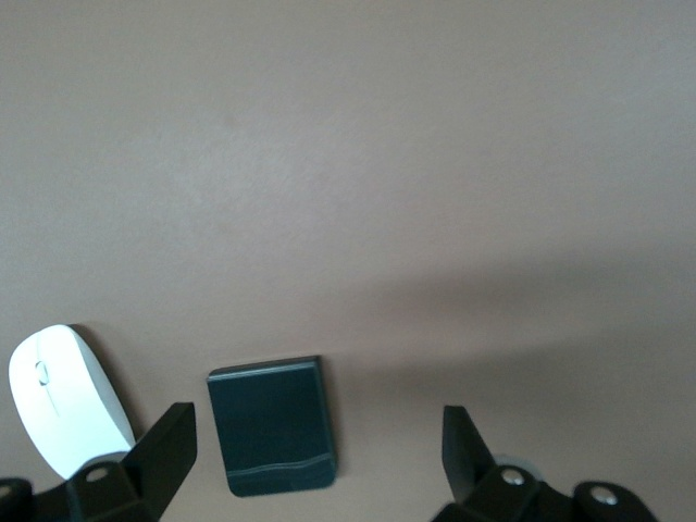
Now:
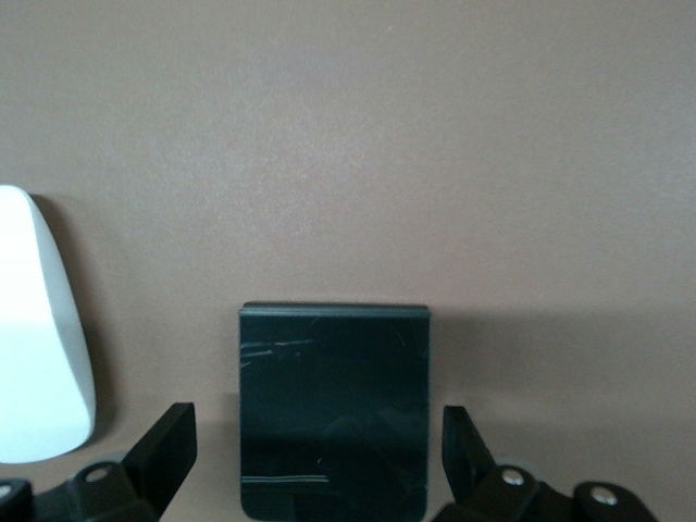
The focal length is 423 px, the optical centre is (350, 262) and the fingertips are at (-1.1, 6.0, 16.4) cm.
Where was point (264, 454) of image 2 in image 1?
[237, 457]
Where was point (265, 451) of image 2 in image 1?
[238, 456]
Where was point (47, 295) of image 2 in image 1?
[95, 387]
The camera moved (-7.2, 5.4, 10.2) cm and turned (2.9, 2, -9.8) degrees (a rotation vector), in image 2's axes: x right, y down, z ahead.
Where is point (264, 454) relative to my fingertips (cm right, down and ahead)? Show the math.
Same point in image 1: (237, 457)
Lens distortion: small
Corrected for the turn = (237, 457) rotated by (-2.9, -2, 9.8) degrees = (183, 462)
Shift in x = 183 - 264 = -81 px
Pixels from centre = 183 - 350 = -167 px
Depth = (focal length · move right - pixels from centre · move ahead) / shift = (423 · (-7.2) - (-167) · 10.2) / (-81) = (-3045.6 - (-1703.4)) / (-81) = -1342.2 / (-81) = 16.6 cm
Right of the camera = (x - centre x) · depth / focal length = (264 - 350) · 16.6 / 423 = -3.4 cm
Down from the camera = (y - centre y) · depth / focal length = (454 - 262) · 16.6 / 423 = 7.5 cm
Offset = (right, down, depth) - fingertips = (-3.4, 7.5, 16.6) - (-1.1, 6.0, 16.4) = (-2.3, 1.5, 0.2) cm
Between the fingers? maybe
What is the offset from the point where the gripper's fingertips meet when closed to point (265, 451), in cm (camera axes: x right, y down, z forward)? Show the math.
Same point in image 1: (238, 456)
Lens distortion: small
Corrected for the turn = (238, 456) rotated by (-2.9, -2, 9.8) degrees = (185, 461)
Shift in x = 185 - 265 = -80 px
Pixels from centre = 185 - 350 = -165 px
Depth = (focal length · move right - pixels from centre · move ahead) / shift = (423 · (-7.2) - (-165) · 10.2) / (-80) = (-3045.6 - (-1683)) / (-80) = -1362.6 / (-80) = 17.0 cm
Right of the camera = (x - centre x) · depth / focal length = (265 - 350) · 17.0 / 423 = -3.4 cm
Down from the camera = (y - centre y) · depth / focal length = (451 - 262) · 17.0 / 423 = 7.6 cm
Offset = (right, down, depth) - fingertips = (-3.4, 7.6, 17.0) - (-1.1, 6.0, 16.4) = (-2.3, 1.6, 0.6) cm
Between the fingers? maybe
